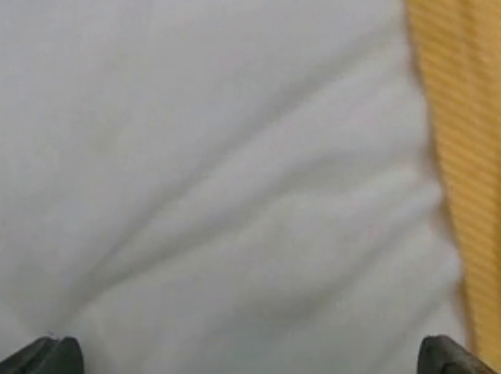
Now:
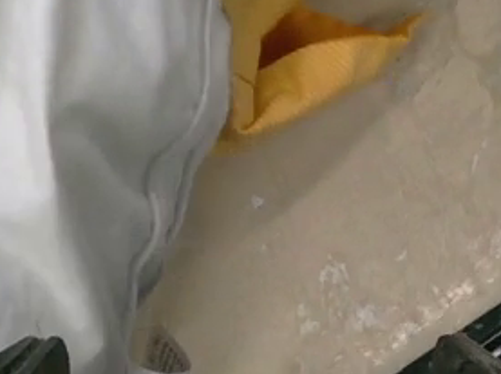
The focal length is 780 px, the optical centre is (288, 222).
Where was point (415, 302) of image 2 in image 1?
out of view
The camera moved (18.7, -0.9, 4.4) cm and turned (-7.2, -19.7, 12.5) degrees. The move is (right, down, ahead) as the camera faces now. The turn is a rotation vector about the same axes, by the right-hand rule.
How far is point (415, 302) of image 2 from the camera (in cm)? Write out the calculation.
In image 1: out of view, so can't triangulate
Depth ≈ 34.3 cm
